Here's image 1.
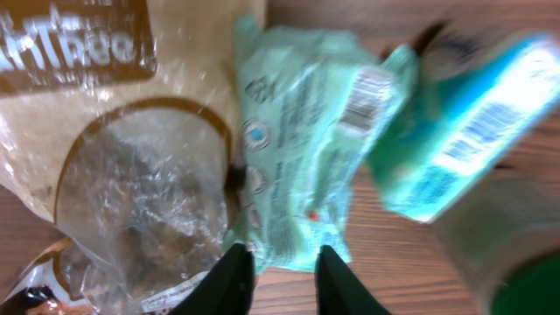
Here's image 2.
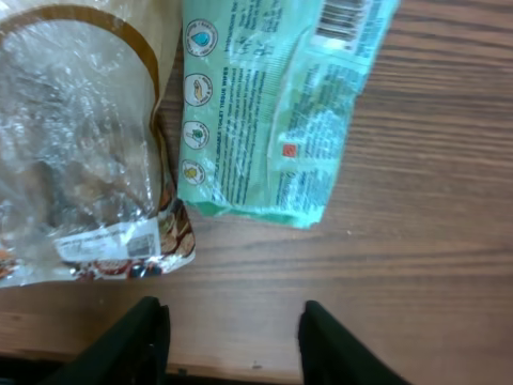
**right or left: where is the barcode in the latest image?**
Left.

